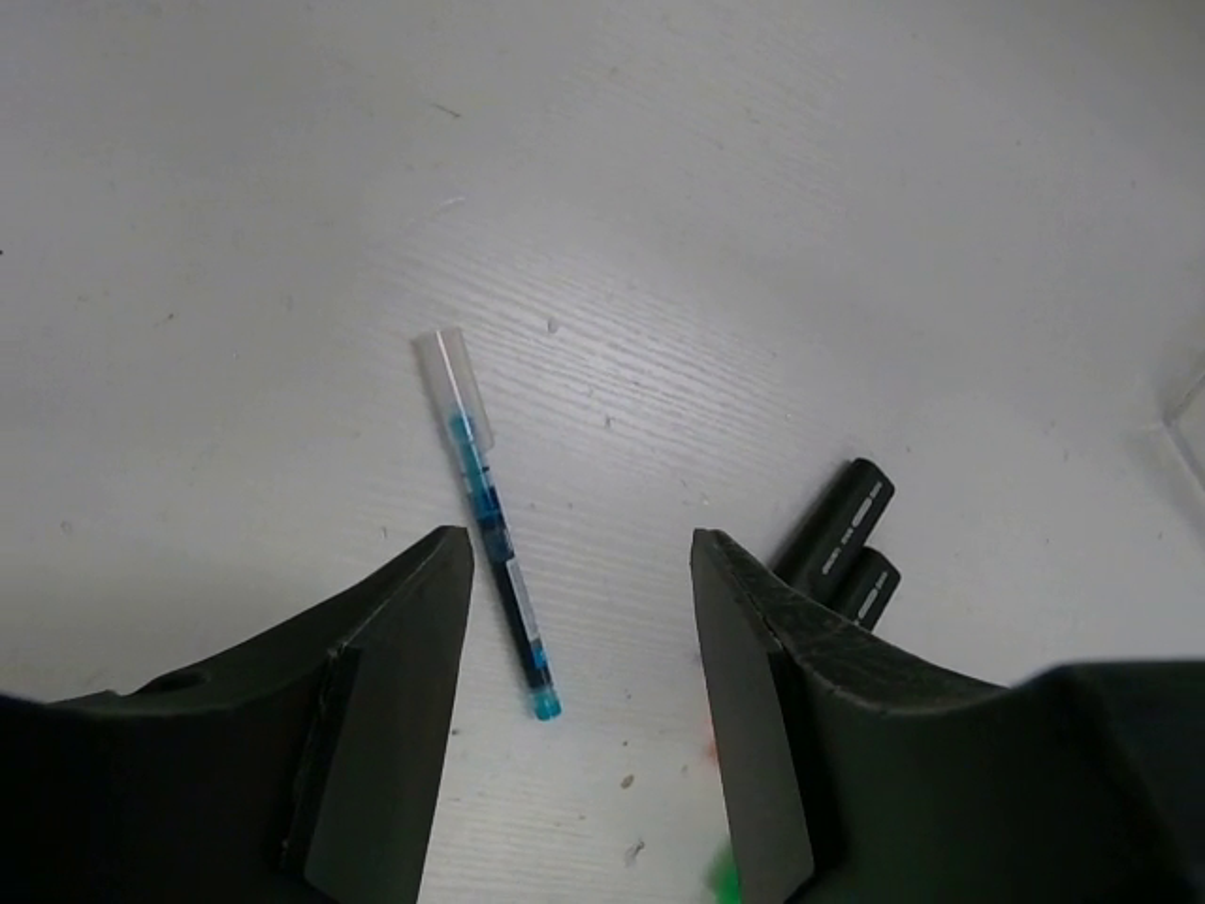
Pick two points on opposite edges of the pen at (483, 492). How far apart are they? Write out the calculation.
Physical size ≈ 14.1 cm
Edge pixels: (436, 332), (551, 718)
Apparent size = √((551 − 436)² + (718 − 332)²) = 403 px
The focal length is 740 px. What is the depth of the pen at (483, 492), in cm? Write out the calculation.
Distance from the camera = focal length × physical size / apparent size = 740 × 14.1 / 403 = 25.9 cm
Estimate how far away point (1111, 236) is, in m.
0.385
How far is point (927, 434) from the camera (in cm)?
33.6
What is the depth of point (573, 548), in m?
0.271
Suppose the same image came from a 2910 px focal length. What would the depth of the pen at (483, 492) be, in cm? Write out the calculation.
Distance from the camera = focal length × physical size / apparent size = 2910 × 14.1 / 403 = 101.8 cm
